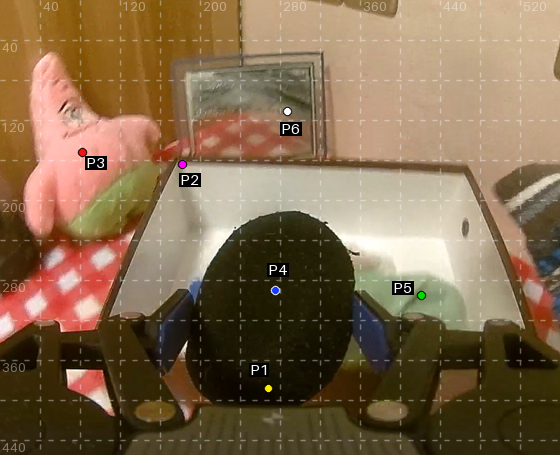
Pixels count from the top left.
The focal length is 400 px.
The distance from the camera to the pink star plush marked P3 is 43 cm.
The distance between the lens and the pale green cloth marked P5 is 35 cm.
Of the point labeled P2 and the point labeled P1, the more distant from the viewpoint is the point labeled P2.
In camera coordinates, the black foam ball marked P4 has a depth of 14 cm.
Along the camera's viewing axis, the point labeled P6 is 56 cm out.
